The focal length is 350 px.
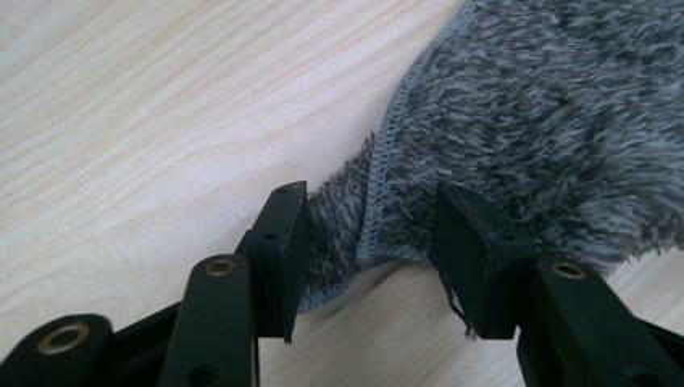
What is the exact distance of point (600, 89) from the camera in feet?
0.38

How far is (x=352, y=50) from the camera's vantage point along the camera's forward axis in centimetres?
14.2

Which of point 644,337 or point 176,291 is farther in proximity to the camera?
point 176,291

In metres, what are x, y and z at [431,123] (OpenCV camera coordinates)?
(0.031, -0.023, 0.117)

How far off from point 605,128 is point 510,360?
0.08 m

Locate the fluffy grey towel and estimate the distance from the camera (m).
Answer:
(517, 128), 0.114 m

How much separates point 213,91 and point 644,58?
156mm

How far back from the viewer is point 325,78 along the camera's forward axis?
0.455 feet

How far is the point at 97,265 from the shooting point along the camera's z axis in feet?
0.39

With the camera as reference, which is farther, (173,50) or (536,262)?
(173,50)

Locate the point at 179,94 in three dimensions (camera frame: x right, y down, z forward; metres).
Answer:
(-0.063, -0.039, 0.137)

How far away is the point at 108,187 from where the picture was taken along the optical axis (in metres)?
0.13

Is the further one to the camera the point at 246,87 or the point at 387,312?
the point at 246,87

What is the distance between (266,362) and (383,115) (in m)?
0.09

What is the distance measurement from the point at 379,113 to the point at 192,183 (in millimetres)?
72

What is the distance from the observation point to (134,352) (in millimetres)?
61

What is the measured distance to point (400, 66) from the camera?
13.9cm

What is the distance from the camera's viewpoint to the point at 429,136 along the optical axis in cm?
11.5
